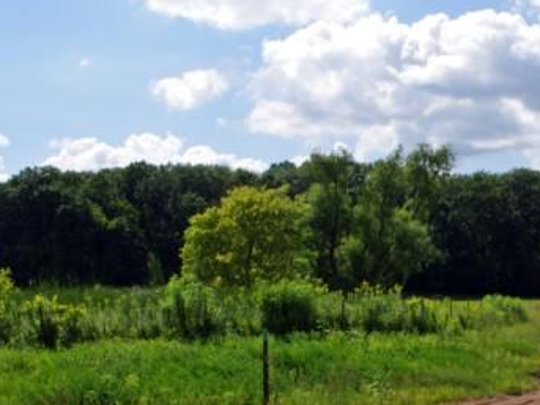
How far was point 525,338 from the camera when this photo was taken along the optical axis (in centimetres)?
2949

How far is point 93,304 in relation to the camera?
93.6 feet

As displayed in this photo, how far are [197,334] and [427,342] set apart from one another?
223 inches

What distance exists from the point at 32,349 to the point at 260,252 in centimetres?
4835

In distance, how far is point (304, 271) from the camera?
246 feet

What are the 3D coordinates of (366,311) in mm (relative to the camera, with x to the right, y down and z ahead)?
(2722, 3081, 29569)

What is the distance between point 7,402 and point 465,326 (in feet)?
58.4

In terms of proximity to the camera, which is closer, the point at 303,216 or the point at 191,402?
the point at 191,402

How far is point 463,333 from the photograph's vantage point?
29.1m

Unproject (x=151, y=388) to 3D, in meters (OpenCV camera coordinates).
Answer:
(-2.03, 3.21, 18.18)

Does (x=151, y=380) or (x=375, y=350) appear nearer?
(x=151, y=380)

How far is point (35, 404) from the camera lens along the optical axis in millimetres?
16655

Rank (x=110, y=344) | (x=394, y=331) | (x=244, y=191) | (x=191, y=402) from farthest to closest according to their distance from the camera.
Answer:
(x=244, y=191) → (x=394, y=331) → (x=110, y=344) → (x=191, y=402)

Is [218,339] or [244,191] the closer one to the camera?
[218,339]

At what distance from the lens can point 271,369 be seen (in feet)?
67.0

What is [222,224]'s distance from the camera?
70.9 metres

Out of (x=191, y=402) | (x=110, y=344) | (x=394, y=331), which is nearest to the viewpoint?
(x=191, y=402)

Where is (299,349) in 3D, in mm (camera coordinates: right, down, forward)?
(632, 3099, 22100)

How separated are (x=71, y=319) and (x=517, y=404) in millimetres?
10677

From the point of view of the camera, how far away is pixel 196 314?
25.6 metres

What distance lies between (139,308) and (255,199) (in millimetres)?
44554

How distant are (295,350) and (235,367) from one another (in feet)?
6.69

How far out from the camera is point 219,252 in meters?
71.0
